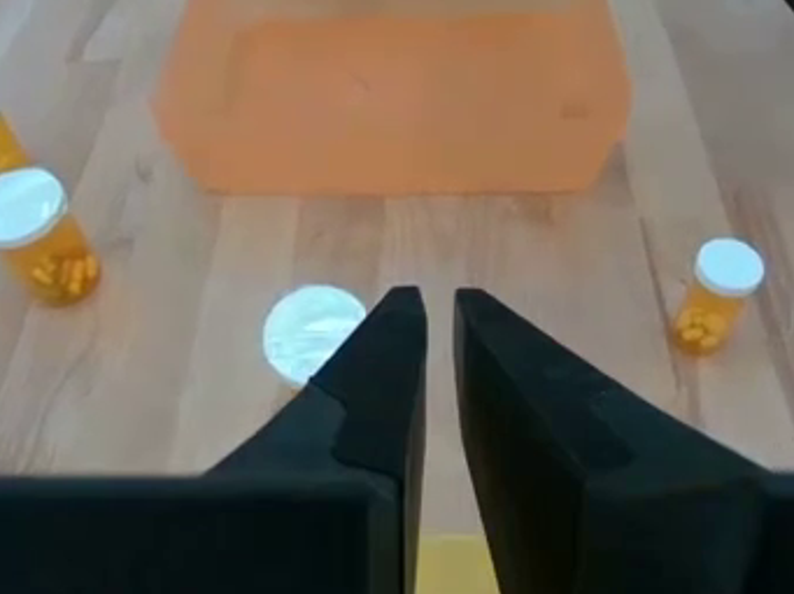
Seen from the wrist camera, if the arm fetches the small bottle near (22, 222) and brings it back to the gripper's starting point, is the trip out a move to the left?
yes

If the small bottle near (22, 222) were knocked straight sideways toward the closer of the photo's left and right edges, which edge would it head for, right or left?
left

